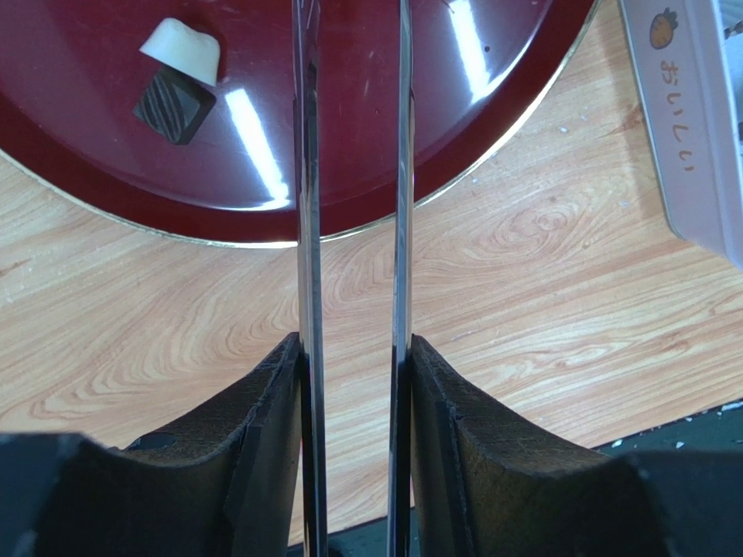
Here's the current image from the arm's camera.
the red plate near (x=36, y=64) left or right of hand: left
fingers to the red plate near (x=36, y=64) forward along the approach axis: 13.4 centimeters
